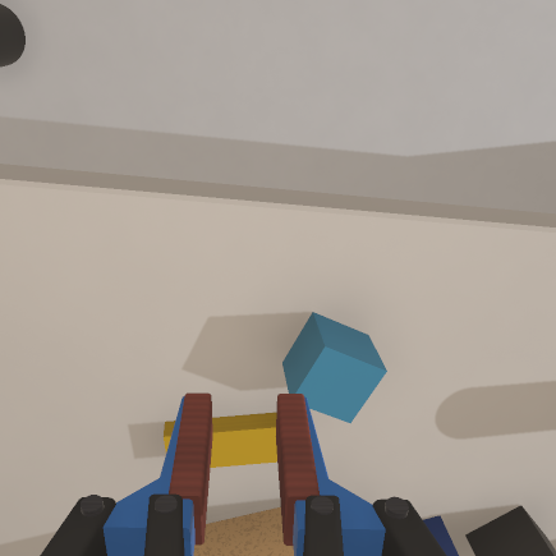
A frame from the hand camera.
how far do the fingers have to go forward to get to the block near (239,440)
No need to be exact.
Approx. 0.12m
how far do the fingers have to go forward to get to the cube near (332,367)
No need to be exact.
Approx. 0.10m
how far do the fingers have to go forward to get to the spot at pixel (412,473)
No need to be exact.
Approx. 0.14m
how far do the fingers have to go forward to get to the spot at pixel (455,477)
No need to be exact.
Approx. 0.14m
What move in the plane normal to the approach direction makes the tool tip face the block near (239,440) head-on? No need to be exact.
0.00m to the left, 0.11m down
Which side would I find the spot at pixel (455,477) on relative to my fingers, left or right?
Right
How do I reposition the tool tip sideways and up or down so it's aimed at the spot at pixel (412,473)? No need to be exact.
0.10m to the right, 0.15m down
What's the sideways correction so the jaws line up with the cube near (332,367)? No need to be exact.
0.04m to the right
